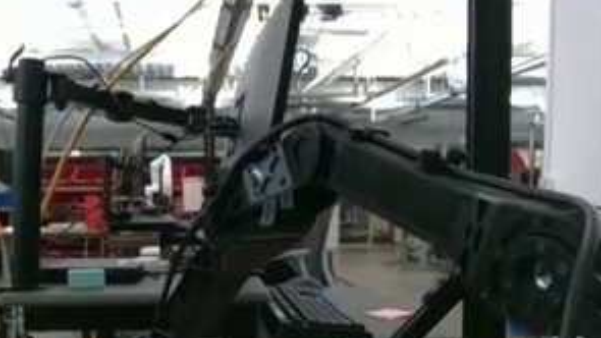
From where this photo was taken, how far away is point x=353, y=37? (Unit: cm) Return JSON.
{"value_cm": 487}
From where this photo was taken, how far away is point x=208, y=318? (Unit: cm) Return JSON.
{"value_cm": 55}
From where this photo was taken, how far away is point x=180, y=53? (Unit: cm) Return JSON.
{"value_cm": 431}
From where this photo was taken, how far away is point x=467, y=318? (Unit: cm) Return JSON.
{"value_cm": 71}
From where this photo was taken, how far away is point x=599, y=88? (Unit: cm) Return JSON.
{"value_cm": 391}
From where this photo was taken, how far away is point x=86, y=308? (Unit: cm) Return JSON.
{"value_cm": 100}
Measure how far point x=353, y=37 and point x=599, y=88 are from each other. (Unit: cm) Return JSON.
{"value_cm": 167}
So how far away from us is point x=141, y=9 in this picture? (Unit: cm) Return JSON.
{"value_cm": 458}
